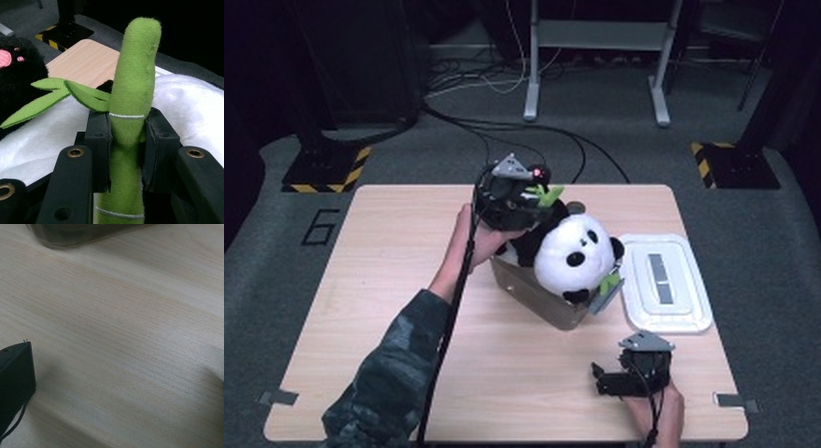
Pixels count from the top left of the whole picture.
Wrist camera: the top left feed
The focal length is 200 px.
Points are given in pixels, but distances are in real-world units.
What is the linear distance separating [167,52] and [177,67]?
12.2cm

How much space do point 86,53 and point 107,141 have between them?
1.561 ft

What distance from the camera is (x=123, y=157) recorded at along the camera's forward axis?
0.297 ft

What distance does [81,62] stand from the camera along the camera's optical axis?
49.9cm

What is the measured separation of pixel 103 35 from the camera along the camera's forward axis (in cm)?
167.2

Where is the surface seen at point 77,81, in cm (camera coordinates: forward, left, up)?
(45.4, 7.7, 6.8)

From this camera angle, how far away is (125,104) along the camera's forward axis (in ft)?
0.29

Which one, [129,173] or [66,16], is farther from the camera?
[66,16]

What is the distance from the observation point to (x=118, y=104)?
3.51 inches

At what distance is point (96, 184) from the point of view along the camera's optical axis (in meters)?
0.08

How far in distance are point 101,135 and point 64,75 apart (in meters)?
0.41

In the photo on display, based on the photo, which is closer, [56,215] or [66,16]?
[56,215]

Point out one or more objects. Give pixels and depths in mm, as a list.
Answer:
- bamboo stalk (132, 116): 88 mm

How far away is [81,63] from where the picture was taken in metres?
0.50

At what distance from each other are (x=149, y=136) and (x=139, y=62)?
0.03 meters

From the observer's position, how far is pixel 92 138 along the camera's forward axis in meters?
0.08

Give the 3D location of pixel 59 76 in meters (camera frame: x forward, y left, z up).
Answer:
(0.463, 0.121, 0.083)

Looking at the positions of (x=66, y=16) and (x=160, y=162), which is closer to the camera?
(x=160, y=162)
